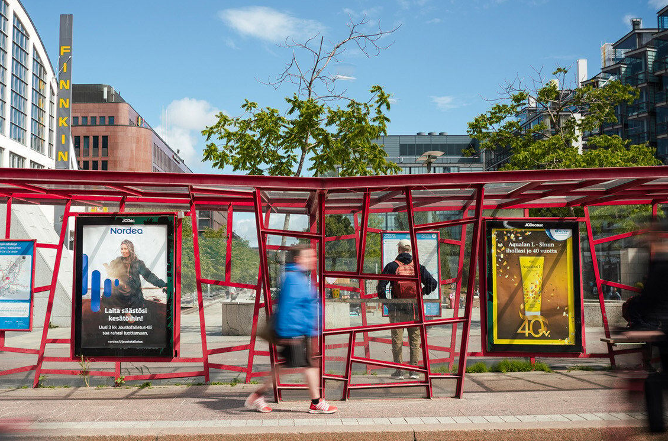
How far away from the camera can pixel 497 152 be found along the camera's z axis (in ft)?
122

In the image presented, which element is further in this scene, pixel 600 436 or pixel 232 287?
pixel 232 287

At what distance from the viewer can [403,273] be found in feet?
32.7

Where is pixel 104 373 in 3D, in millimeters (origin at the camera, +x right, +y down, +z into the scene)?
(-3374, 2260, 10140)

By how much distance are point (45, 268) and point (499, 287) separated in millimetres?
22834

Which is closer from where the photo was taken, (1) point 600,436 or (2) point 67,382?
(1) point 600,436

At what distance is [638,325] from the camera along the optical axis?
5.94 m

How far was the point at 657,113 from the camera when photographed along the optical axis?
2686 inches

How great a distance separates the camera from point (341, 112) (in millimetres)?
16818

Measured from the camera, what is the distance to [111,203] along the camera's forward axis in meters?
9.90

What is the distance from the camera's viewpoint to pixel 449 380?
10.00 metres

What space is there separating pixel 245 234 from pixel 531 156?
1521cm

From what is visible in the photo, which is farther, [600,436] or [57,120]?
[57,120]

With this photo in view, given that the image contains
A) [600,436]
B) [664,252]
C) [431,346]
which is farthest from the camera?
[431,346]

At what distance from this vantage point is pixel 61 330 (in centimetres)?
1885

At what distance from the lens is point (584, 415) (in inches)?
297

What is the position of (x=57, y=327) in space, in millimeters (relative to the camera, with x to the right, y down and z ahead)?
(-7749, 2997, 19183)

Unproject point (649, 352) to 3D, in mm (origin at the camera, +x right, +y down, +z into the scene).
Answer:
(2354, 996, 5624)

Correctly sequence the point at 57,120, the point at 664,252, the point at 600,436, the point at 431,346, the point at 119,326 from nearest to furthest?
the point at 664,252
the point at 600,436
the point at 119,326
the point at 431,346
the point at 57,120

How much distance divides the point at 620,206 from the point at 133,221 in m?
8.68

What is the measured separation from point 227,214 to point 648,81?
66693 mm

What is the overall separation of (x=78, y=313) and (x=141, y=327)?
2.74 ft

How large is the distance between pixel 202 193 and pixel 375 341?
134 inches
